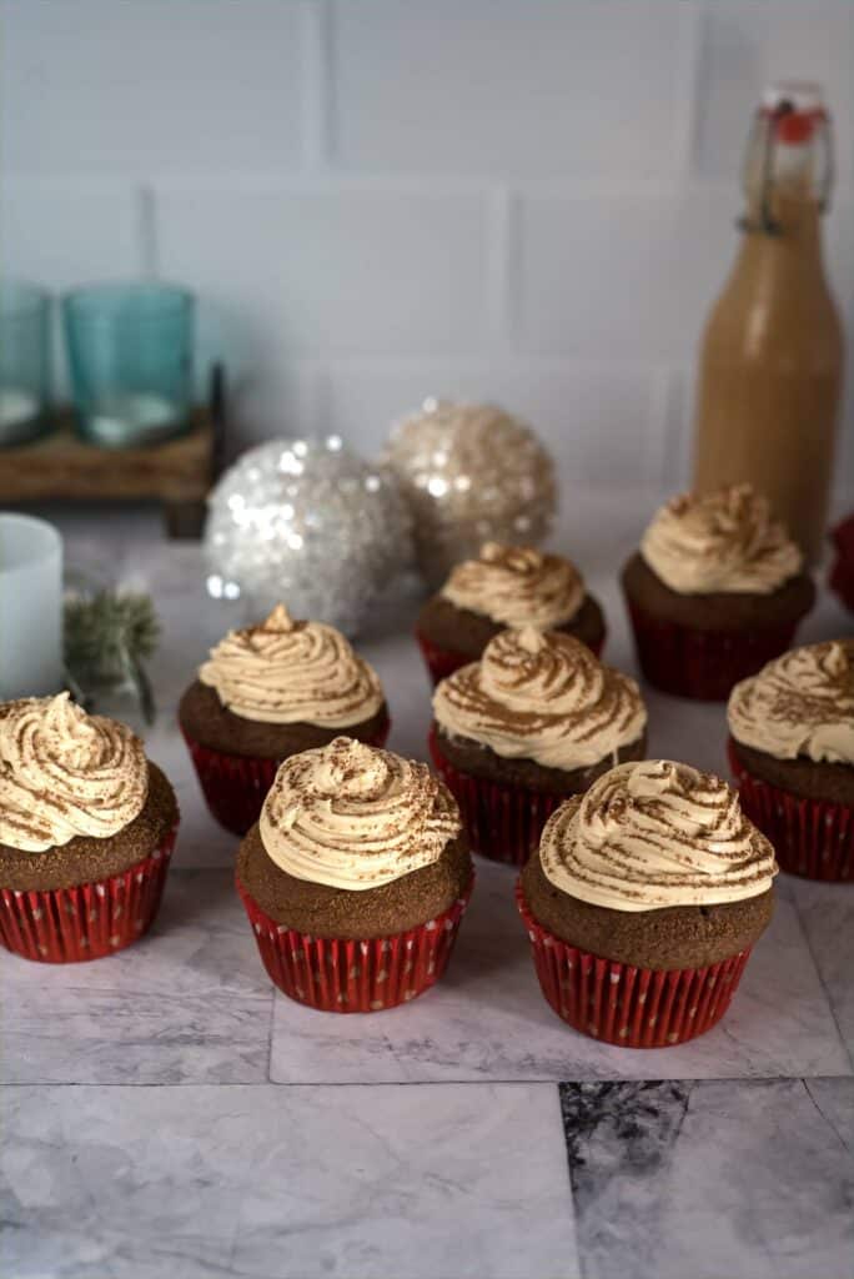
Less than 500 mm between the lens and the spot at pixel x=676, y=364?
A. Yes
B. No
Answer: B. No
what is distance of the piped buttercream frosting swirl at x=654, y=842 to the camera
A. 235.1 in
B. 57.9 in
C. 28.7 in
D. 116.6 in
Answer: C. 28.7 in
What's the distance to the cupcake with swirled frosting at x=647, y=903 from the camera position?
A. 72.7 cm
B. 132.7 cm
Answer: A. 72.7 cm
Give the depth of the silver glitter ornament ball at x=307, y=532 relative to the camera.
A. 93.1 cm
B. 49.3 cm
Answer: A. 93.1 cm
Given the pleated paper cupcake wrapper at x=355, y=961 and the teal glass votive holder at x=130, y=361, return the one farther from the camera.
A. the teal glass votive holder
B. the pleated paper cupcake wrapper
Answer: A. the teal glass votive holder
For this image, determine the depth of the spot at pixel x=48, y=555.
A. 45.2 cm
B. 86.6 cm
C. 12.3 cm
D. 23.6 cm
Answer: B. 86.6 cm
